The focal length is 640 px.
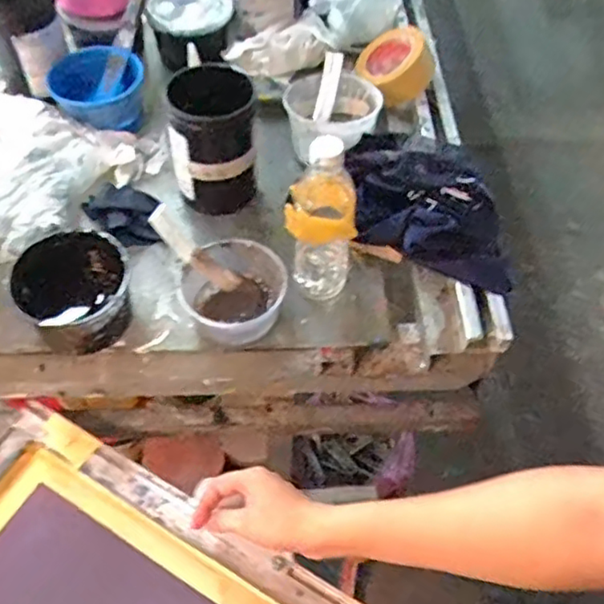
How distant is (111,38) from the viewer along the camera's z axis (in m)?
0.901

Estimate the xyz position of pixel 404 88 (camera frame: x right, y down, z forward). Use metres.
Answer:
(0.142, -0.296, 0.886)

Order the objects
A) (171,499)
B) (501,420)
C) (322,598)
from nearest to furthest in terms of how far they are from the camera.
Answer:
(322,598)
(171,499)
(501,420)

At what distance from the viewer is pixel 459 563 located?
1.655 ft

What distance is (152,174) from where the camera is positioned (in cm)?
85.0

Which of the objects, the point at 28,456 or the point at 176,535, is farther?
the point at 28,456

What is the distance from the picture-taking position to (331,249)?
75.0 centimetres

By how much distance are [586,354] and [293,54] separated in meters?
1.091

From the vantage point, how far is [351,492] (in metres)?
1.028

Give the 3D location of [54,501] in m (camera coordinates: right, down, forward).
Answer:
(-0.279, 0.224, 0.722)

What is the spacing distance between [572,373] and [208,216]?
1105 mm

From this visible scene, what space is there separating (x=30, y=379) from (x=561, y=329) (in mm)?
1261

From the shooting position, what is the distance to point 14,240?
2.387ft

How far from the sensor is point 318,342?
0.729 metres

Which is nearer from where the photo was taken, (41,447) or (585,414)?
(41,447)

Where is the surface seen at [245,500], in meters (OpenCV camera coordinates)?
(-0.053, 0.187, 0.608)

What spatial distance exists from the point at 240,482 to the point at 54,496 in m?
0.249

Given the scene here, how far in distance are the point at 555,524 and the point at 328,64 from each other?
63.8 centimetres

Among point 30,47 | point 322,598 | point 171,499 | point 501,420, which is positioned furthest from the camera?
point 501,420

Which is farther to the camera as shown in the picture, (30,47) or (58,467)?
(30,47)

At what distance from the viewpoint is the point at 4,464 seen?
717 mm

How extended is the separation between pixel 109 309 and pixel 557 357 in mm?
1207

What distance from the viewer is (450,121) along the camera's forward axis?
2.870 ft
